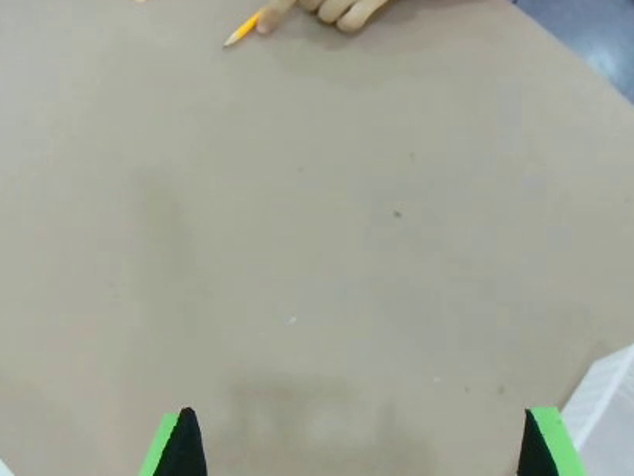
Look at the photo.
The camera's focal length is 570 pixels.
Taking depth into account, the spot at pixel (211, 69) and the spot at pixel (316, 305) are 0.215 meters apart.
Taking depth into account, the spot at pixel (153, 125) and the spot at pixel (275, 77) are 0.107 meters apart.
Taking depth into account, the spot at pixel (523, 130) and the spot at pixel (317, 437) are 0.304 meters apart.
